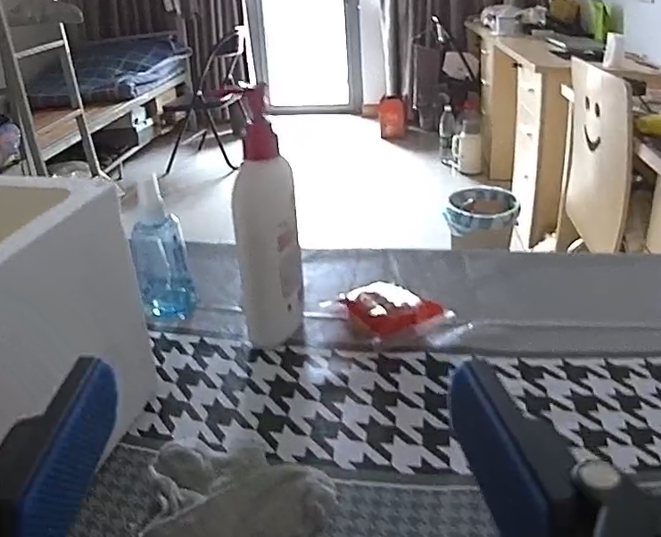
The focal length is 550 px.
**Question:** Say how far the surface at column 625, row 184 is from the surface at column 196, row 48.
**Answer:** approximately 336.7 cm

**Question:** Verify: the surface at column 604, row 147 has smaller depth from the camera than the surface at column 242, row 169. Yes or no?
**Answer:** no

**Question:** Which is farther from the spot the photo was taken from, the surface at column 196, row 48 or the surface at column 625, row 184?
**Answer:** the surface at column 196, row 48

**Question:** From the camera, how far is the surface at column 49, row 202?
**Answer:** approximately 31.1 cm

